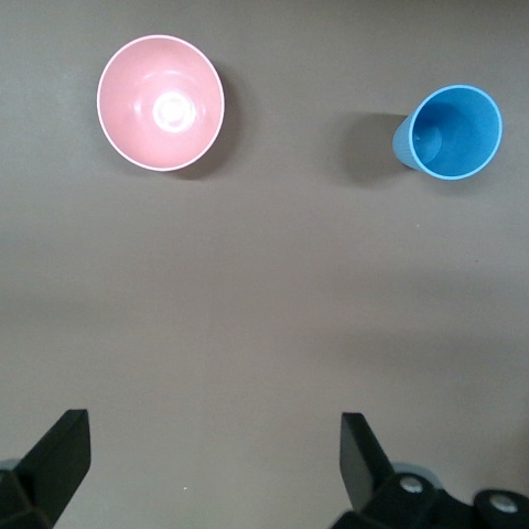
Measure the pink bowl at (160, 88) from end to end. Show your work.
True span ~ 13.6 cm
Edge pixels: (113, 55), (207, 149)
Span in the image = sqrt((207 - 113)**2 + (149 - 55)**2) = 133 px
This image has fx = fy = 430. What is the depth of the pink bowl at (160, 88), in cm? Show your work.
Depth = focal length * true span / span in the image = 430 * 13.6 / 133 = 44.0 cm
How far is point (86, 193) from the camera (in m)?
0.523
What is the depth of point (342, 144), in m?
0.493
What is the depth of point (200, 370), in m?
0.558
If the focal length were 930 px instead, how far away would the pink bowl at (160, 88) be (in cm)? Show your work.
Depth = focal length * true span / span in the image = 930 * 13.6 / 133 = 95.1 cm
